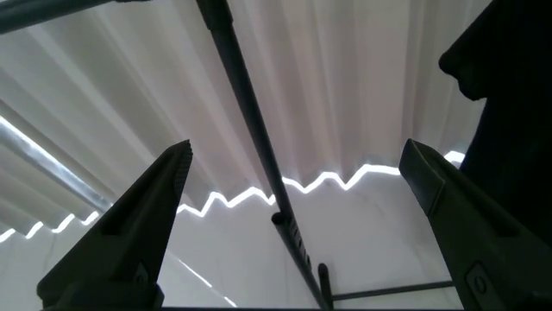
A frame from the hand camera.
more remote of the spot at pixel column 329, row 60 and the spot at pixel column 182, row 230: The spot at pixel column 182, row 230
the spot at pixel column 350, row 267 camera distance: 1127 millimeters
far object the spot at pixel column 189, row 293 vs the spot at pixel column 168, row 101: The spot at pixel column 189, row 293
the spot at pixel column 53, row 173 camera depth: 1234 millimeters
